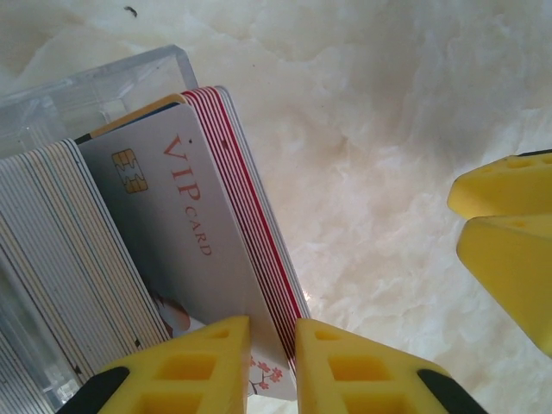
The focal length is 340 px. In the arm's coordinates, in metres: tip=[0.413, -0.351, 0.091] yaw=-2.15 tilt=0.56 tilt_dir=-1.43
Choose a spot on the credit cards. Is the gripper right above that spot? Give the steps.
Credit cards: at (173, 216)
Going straight down, the gripper lands at: (273, 333)
Error right in the picture ≈ -0.025 m
Error up in the picture ≈ 0.034 m
Picture right, in the arm's axes = (cos(yaw), sin(yaw)) = (cos(-2.15), sin(-2.15)) = (-0.547, -0.837)
Picture up, in the arm's axes = (-sin(yaw), cos(yaw)) = (0.837, -0.547)
Move = error right × picture right + error up × picture up = -0.025 × (-0.547, -0.837) + 0.034 × (0.837, -0.547) = (0.042, 0.002) m
New position = tip + move = (0.413, -0.351) + (0.042, 0.002) = (0.455, -0.349) m
Length of the move = √(0.042² + 0.002²) = 0.042 m
Lined up (within 0.02 m)? 0.042 ≥ 0.02, so no
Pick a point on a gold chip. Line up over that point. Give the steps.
Gold chip: at (128, 169)
Going straight down, the gripper lands at: (273, 333)
Error right in the picture ≈ -0.035 m
Error up in the picture ≈ 0.045 m
Picture right, in the arm's axes = (cos(yaw), sin(yaw)) = (cos(-2.15), sin(-2.15)) = (-0.547, -0.837)
Picture up, in the arm's axes = (-sin(yaw), cos(yaw)) = (0.837, -0.547)
Move = error right × picture right + error up × picture up = -0.035 × (-0.547, -0.837) + 0.045 × (0.837, -0.547) = (0.057, 0.005) m
New position = tip + move = (0.413, -0.351) + (0.057, 0.005) = (0.470, -0.346) m
Length of the move = √(0.057² + 0.005²) = 0.057 m
Already lined up (within 0.02 m)? 0.057 ≥ 0.02, so no
